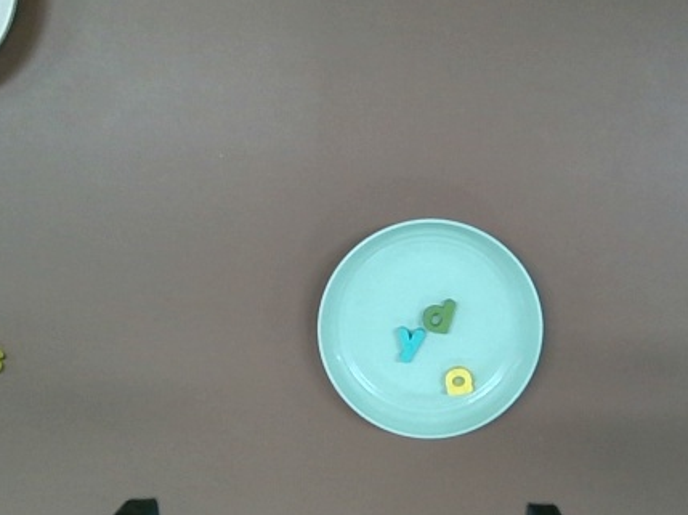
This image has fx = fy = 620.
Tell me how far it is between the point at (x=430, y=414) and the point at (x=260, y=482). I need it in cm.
18.0

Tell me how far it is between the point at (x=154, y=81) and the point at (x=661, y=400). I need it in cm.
54.3

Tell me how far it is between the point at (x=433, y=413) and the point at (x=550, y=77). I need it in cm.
31.5

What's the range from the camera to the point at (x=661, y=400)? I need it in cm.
54.9

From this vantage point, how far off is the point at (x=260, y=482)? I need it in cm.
59.7

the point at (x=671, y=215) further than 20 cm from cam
Yep.

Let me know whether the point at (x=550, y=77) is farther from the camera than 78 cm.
Nope.

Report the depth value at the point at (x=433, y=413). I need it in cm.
56.3

